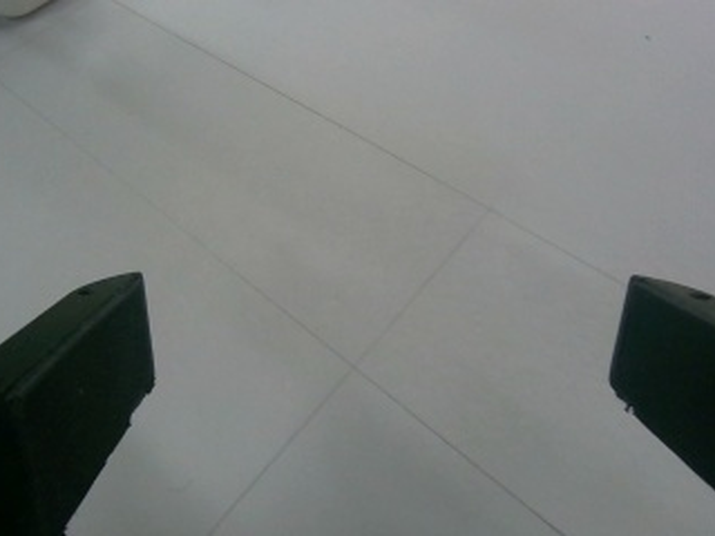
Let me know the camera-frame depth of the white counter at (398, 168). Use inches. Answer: 9.1 inches
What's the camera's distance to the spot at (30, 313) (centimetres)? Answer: 20.7 centimetres
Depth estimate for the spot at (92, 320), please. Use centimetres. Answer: 7.1 centimetres
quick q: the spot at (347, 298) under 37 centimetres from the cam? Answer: Yes
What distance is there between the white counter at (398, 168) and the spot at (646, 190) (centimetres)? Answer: 10.9 centimetres
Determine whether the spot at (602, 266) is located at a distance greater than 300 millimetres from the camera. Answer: No
